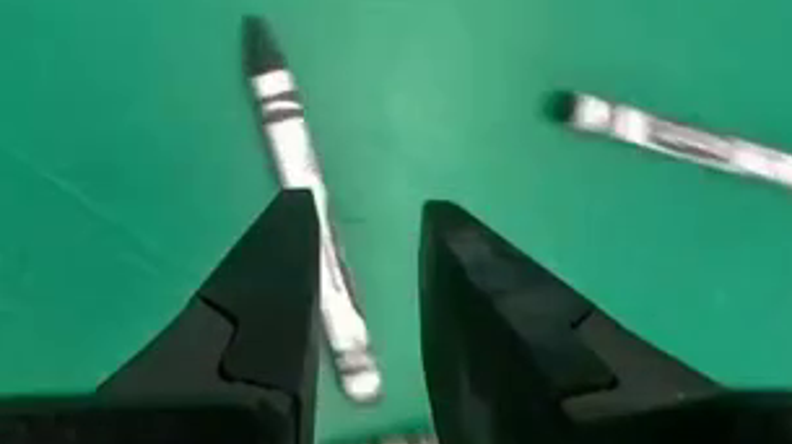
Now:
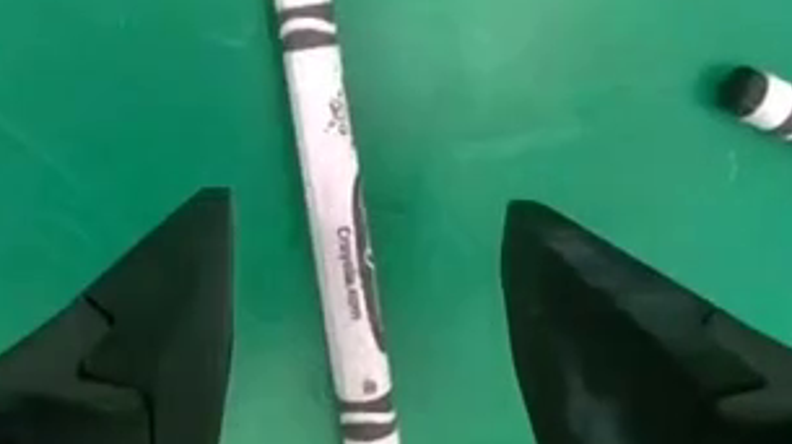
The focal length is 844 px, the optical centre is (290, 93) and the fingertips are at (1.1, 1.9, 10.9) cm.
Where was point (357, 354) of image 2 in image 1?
[343, 318]
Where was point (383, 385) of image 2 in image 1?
[363, 340]
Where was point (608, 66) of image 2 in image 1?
[479, 101]
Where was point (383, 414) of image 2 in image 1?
[367, 360]
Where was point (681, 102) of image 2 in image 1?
[530, 119]
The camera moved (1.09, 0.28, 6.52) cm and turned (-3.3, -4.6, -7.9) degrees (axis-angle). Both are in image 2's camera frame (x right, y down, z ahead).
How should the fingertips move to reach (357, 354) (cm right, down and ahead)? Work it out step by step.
Same point in image 1: (343, 318)
Lens distortion: small
Corrected for the turn = (343, 318) rotated by (3.3, 4.6, 7.9) degrees = (382, 278)
Disparity in y = 278 - 354 = -76 px
Pixels from centre = 278 - 93 = 185 px
Depth = (focal length * move down - pixels from centre * move ahead) / disparity = (844 * 0.28 - 185 * 6.52) / (-76) = (236.32 - 1206.2) / (-76) = -969.88 / (-76) = 12.8 cm
Right of the camera = (x - centre x) * depth / focal length = (357 - 290) * 12.8 / 844 = 1.0 cm
Down from the camera = (y - centre y) * depth / focal length = (354 - 93) * 12.8 / 844 = 4.0 cm
Offset = (right, down, depth) - fingertips = (1.0, 4.0, 12.8) - (1.1, 1.9, 10.9) = (-0.1, 2.1, 1.9) cm
Would the fingertips close on that exact spot? no
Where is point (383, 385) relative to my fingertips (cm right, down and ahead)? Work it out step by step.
Same point in image 1: (363, 340)
Lens distortion: small
Corrected for the turn = (363, 340) rotated by (3.3, 4.6, 7.9) degrees = (399, 302)
Disparity in y = 302 - 385 = -83 px
Pixels from centre = 302 - 93 = 209 px
Depth = (focal length * move down - pixels from centre * move ahead) / disparity = (844 * 0.28 - 209 * 6.52) / (-83) = (236.32 - 1362.68) / (-83) = -1126.36 / (-83) = 13.6 cm
Right of the camera = (x - centre x) * depth / focal length = (383 - 290) * 13.6 / 844 = 1.5 cm
Down from the camera = (y - centre y) * depth / focal length = (385 - 93) * 13.6 / 844 = 4.7 cm
Offset = (right, down, depth) - fingertips = (1.5, 4.7, 13.6) - (1.1, 1.9, 10.9) = (0.4, 2.8, 2.7) cm
Would the fingertips close on that exact spot? no
